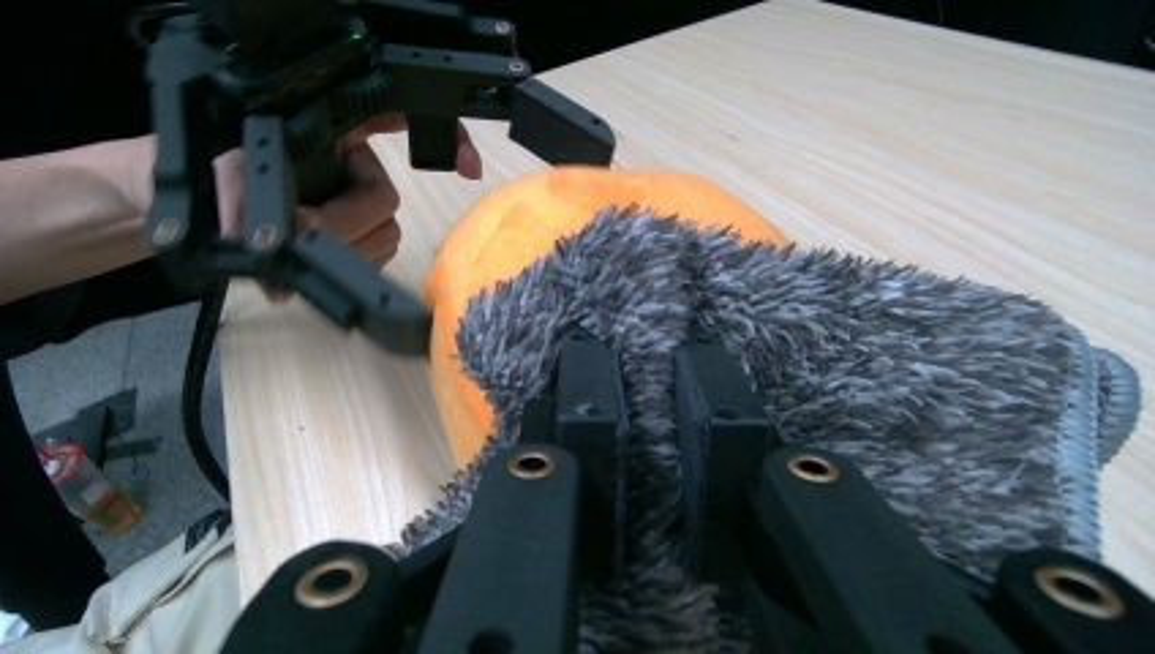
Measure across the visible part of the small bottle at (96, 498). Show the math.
Physical size ≈ 19.8 cm
Edge pixels: (43, 444), (126, 530)
Size in the image = √((126 − 43)² + (530 − 444)²) = 120 px
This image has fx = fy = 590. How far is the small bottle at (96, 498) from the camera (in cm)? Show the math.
Depth = focal length × physical size / size in the image = 590 × 19.8 / 120 = 97.3 cm
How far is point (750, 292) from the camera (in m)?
0.103
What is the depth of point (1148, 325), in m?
0.237
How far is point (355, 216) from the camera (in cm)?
22.0
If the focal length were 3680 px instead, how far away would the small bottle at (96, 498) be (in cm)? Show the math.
Depth = focal length × physical size / size in the image = 3680 × 19.8 / 120 = 607.2 cm
